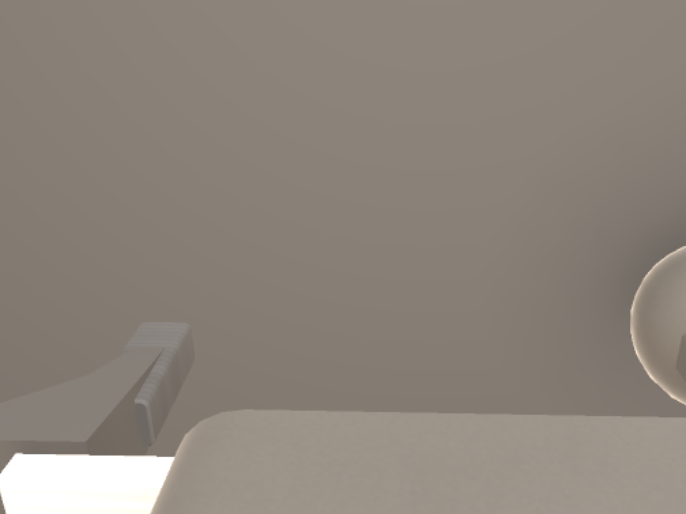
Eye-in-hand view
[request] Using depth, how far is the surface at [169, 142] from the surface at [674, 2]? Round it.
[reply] Straight line: 5 inches.
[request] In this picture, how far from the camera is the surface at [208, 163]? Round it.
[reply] That's 7 inches.
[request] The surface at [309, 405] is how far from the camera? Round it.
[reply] 8 inches, roughly.
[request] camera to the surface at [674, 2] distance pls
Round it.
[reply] Somewhere near 6 inches.
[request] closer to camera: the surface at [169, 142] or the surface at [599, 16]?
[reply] The surface at [599, 16], by the look of it.
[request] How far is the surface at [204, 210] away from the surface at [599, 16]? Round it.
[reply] About 4 inches apart.
